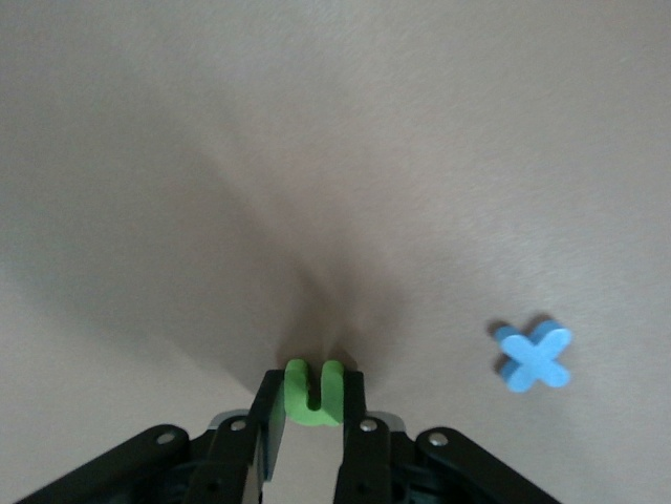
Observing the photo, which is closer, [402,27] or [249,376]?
[402,27]

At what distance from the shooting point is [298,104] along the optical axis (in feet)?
0.436

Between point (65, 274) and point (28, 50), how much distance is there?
0.250 feet

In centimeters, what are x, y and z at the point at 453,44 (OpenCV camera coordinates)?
(3.6, -6.6, 12.7)

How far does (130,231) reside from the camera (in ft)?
0.480

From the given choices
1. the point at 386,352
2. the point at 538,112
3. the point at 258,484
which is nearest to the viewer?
the point at 258,484

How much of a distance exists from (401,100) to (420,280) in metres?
0.062

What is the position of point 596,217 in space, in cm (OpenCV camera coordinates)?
(8.9, -1.3, 13.9)

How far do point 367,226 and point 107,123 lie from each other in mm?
95

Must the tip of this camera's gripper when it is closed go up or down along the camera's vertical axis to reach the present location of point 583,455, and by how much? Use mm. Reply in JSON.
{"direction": "down", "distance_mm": 19}

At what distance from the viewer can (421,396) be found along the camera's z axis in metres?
0.160

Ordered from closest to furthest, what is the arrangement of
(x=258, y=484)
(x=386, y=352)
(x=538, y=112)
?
(x=258, y=484), (x=538, y=112), (x=386, y=352)

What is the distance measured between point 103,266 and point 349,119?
105mm

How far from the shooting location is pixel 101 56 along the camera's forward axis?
5.16 inches

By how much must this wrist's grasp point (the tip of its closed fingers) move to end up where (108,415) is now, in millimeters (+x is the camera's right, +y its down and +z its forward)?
(-85, 4, 3)

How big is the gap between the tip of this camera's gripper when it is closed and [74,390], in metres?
0.098

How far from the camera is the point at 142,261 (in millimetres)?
149

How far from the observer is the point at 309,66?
130 mm

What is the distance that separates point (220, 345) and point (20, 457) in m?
0.107

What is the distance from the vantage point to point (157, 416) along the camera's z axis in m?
0.166

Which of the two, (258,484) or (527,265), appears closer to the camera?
(258,484)

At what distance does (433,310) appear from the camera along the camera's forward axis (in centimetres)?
15.0

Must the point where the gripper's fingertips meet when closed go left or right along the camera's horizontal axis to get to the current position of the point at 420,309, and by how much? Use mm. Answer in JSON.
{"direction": "right", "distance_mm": 41}

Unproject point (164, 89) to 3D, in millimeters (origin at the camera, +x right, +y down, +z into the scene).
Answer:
(-58, -55, 133)

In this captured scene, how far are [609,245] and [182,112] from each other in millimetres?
153

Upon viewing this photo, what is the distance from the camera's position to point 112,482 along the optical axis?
93 millimetres

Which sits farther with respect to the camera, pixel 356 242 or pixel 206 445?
pixel 356 242
